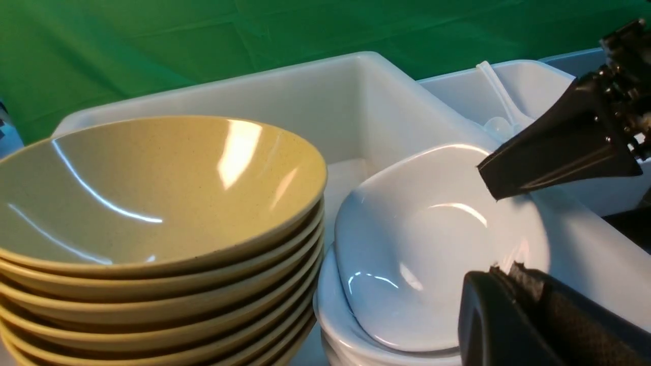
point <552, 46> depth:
28 inches
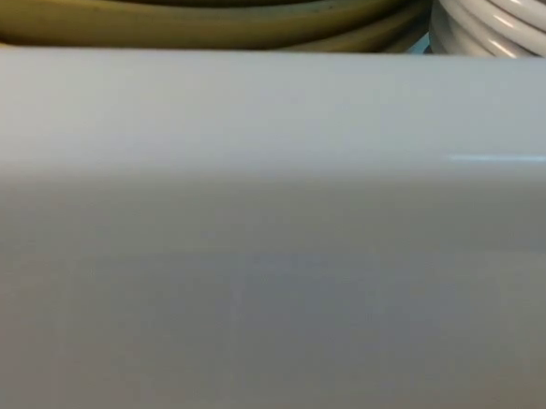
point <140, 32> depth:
8 inches
